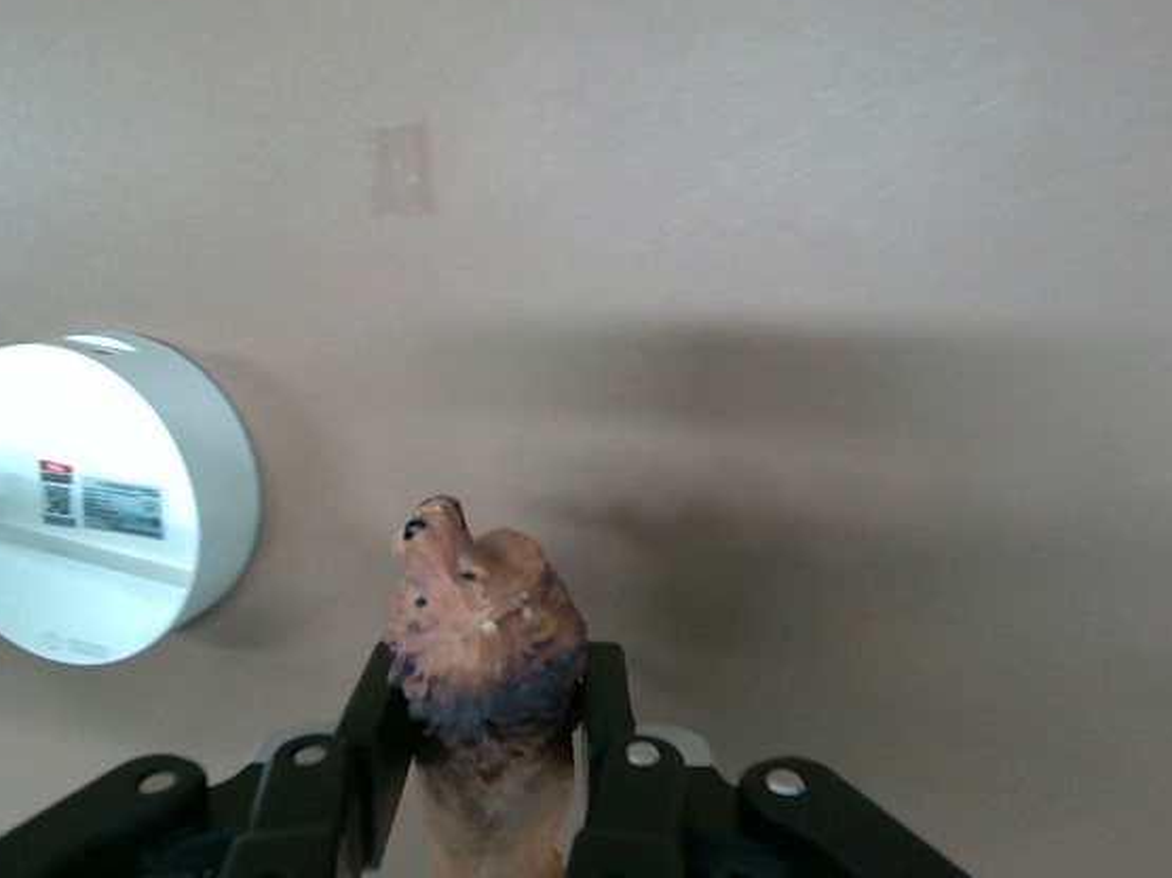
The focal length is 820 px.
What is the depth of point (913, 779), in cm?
26.3
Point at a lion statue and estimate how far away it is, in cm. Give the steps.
Pixel: (486, 657)
Edges: (395, 686), (579, 686)
Size in the image = 579 − 395 = 184 px
Physical size ≈ 3.1 cm
Depth = focal length × physical size ÷ size in the image = 820 × 3.1 ÷ 184 = 13.8 cm
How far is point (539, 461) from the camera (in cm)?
27.5
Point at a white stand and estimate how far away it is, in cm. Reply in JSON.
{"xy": [87, 494], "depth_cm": 29.1}
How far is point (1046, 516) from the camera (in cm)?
24.0
